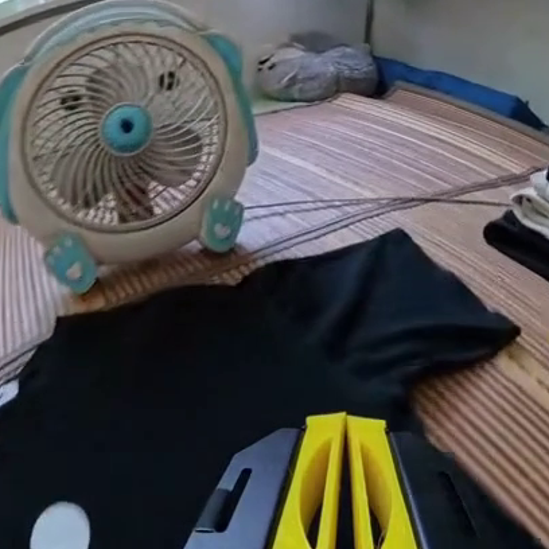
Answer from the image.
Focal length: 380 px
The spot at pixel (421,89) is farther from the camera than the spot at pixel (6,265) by 84.9 centimeters.
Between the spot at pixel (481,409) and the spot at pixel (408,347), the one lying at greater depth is the spot at pixel (408,347).
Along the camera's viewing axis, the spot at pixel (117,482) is 27.2 centimeters out.
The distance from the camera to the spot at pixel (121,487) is 26.8 centimeters.
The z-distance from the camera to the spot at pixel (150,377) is 36.1 centimeters.
